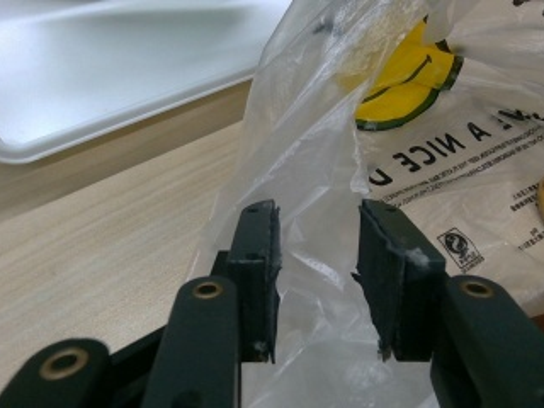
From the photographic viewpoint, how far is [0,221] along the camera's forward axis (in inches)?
6.10

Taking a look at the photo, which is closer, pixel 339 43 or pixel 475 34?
pixel 339 43

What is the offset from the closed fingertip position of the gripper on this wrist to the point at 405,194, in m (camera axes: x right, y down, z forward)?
(0.057, -0.013, 0.082)

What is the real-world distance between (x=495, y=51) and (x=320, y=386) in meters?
0.21

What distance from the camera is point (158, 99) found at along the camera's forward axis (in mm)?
195

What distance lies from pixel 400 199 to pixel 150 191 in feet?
0.41

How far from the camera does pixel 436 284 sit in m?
0.07

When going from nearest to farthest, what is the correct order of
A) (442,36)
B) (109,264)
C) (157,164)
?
(109,264), (157,164), (442,36)

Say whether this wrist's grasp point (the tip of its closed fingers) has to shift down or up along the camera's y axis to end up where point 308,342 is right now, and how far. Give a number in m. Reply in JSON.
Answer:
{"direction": "down", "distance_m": 0.043}

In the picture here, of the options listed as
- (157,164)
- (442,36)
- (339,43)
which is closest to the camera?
(339,43)

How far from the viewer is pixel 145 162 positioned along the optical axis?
7.13 inches

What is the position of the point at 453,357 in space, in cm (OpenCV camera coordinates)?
(3.3, 2.8, 6.4)

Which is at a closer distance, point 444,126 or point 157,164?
point 157,164

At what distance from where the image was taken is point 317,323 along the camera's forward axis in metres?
0.14

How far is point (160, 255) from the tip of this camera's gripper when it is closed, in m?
0.08

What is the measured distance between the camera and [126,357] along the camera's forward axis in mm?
62

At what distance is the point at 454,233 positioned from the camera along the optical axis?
187 millimetres

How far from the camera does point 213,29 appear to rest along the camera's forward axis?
0.24 metres

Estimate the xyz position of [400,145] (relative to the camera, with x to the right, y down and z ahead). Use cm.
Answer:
(7.5, -3.4, 21.2)

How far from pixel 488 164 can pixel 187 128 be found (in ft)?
0.58

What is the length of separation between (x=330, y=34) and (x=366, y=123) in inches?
3.77

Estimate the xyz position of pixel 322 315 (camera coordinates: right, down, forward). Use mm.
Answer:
(19, 41, 136)

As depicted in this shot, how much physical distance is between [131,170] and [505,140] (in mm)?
223

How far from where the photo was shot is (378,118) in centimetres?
21.5

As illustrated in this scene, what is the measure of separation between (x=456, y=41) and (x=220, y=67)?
0.14 meters

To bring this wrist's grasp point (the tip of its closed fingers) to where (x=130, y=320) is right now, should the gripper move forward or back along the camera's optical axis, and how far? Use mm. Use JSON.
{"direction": "forward", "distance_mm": 30}
